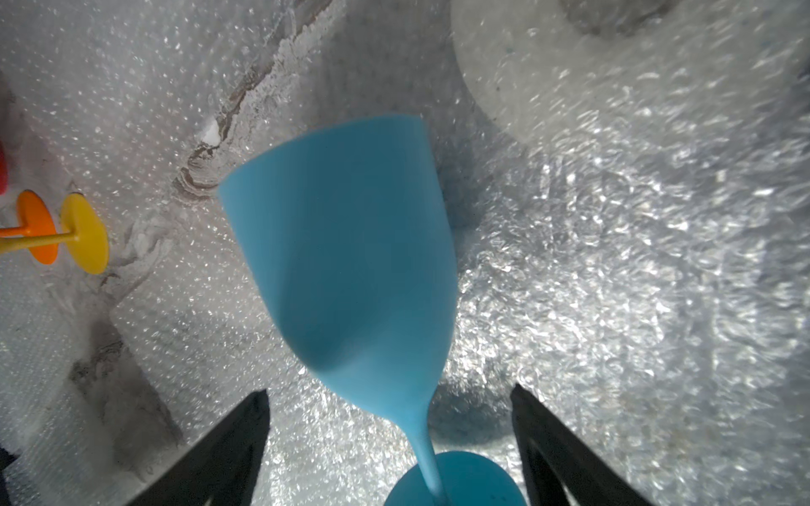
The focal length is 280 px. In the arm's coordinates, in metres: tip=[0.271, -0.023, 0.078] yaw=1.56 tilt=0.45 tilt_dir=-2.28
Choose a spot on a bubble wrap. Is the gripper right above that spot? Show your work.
Bubble wrap: pixel (634, 267)
Spot straight below the gripper: (402, 400)
Error right in the image ≈ 0.085 m
Error up in the image ≈ 0.038 m
Image right, in the arm's axes = (cos(yaw), sin(yaw)) = (cos(1.56), sin(1.56)) = (0.011, 1.000)
Image up, in the arm's axes = (-sin(yaw), cos(yaw)) = (-1.000, 0.011)
Move = error right × image right + error up × image up = 0.085 × (0.011, 1.000) + 0.038 × (-1.000, 0.011) = (-0.037, 0.085) m
New position = tip + move = (0.271, -0.023) + (-0.037, 0.085) = (0.234, 0.062) m
Length of the move = √((-0.037)² + 0.085²) = 0.093 m
Lined up (within 0.02 m)? 0.093 ≥ 0.02, so no
